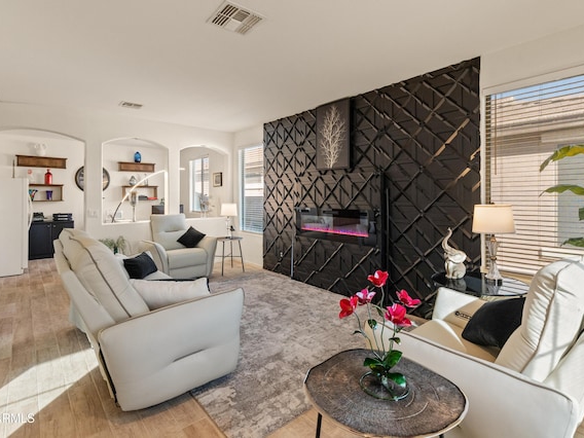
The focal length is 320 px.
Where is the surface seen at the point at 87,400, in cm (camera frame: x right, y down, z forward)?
(-135, 120, 209)

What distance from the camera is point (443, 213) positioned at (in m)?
3.46

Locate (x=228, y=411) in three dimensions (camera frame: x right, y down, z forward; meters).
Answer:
(-0.39, 1.20, 1.98)

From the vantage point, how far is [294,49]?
3031 mm

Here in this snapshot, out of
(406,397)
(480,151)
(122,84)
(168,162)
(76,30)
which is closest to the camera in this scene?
(406,397)

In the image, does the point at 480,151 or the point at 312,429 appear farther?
the point at 480,151

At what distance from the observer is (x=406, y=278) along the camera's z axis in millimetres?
3809

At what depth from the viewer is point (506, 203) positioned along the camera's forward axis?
9.94ft

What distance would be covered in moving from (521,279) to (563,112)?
1.49 m

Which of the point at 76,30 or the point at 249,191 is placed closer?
the point at 76,30

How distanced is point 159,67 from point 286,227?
10.2 ft

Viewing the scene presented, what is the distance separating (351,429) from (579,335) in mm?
1073

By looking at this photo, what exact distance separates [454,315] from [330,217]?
8.55ft

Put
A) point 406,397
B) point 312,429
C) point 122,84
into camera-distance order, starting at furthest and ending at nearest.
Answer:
point 122,84
point 312,429
point 406,397

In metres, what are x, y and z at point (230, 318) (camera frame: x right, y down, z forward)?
(-0.42, 0.68, 2.19)

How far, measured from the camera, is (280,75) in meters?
3.67

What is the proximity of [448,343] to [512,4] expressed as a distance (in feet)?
7.96

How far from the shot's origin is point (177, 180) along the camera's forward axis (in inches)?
241

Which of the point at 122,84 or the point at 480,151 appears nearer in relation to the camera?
the point at 480,151

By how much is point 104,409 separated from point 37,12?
293 centimetres

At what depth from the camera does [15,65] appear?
3.36 m

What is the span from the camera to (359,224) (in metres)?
4.33

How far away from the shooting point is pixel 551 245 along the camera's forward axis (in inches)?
110
